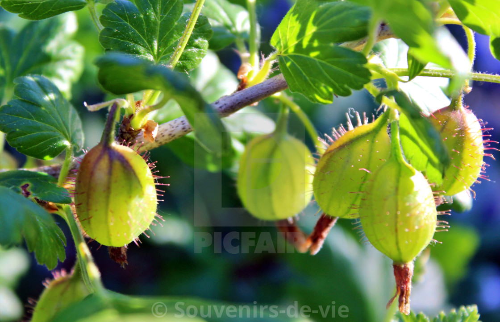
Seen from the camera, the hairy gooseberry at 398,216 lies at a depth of 9.8 centimeters.
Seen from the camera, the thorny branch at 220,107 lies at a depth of 11.6 centimeters.
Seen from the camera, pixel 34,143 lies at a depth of 11.5 centimeters.
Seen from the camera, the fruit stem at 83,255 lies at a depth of 10.4 centimeters.
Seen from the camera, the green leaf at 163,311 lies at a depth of 9.1 centimeters.
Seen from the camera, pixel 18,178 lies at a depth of 10.9 centimeters.
